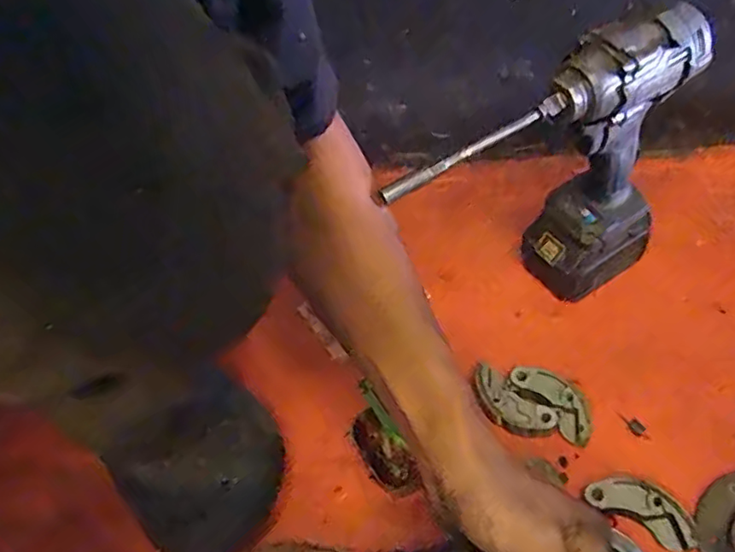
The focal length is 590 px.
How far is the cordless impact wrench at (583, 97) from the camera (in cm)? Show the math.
Opposite edges: (379, 199), (710, 23)
Physical size across the view ≈ 31.6 cm
Size in pixels = √((710 - 379)² + (199 - 23)²) = 375 px
Distance = focal length · physical size / size in pixels = 590 · 31.6 / 375 = 49.7 cm
